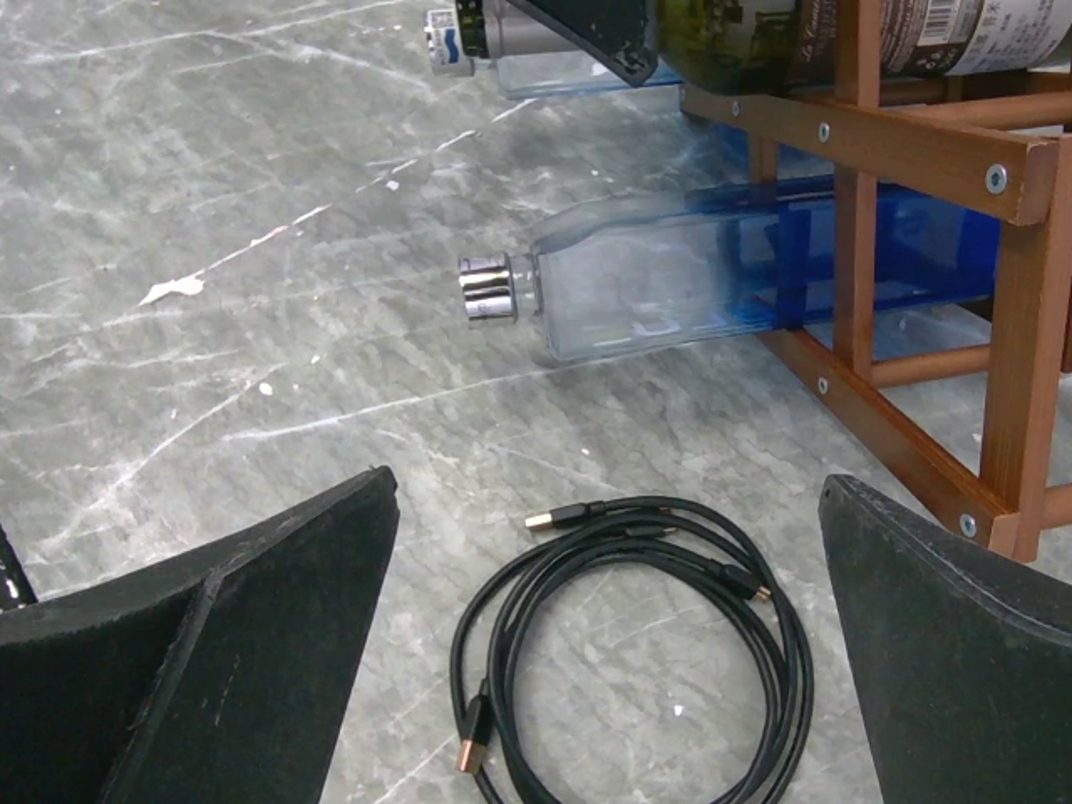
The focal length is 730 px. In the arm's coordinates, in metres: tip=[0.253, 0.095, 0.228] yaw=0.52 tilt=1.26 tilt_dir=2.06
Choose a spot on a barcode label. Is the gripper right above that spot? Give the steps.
Barcode label: at (932, 34)
Spot straight below the gripper: (586, 607)
Error right in the image ≈ 0.133 m
Error up in the image ≈ 0.212 m
Image right, in the arm's axes = (cos(yaw), sin(yaw)) = (cos(0.52), sin(0.52)) = (0.868, 0.497)
Image up, in the arm's axes = (-sin(yaw), cos(yaw)) = (-0.497, 0.868)
Move = error right · image right + error up · image up = 0.133 · (0.868, 0.497) + 0.212 · (-0.497, 0.868) = (0.010, 0.250) m
Goal = tip + move = (0.253, 0.095) + (0.010, 0.250) = (0.263, 0.345) m
Distance to move = √(0.010² + 0.250²) = 0.250 m
Lined up (within 0.02 m)? 0.250 ≥ 0.02, so no
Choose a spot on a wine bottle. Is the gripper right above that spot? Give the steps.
Wine bottle: at (647, 272)
Spot straight below the gripper: (586, 607)
Error right in the image ≈ 0.021 m
Error up in the image ≈ 0.134 m
Image right, in the arm's axes = (cos(yaw), sin(yaw)) = (cos(0.52), sin(0.52)) = (0.868, 0.497)
Image up, in the arm's axes = (-sin(yaw), cos(yaw)) = (-0.497, 0.868)
Move = error right · image right + error up · image up = 0.021 · (0.868, 0.497) + 0.134 · (-0.497, 0.868) = (-0.048, 0.127) m
Goal = tip + move = (0.253, 0.095) + (-0.048, 0.127) = (0.205, 0.222) m
Distance to move = √((-0.048)² + 0.127²) = 0.136 m
Lined up (within 0.02 m)? 0.136 ≥ 0.02, so no
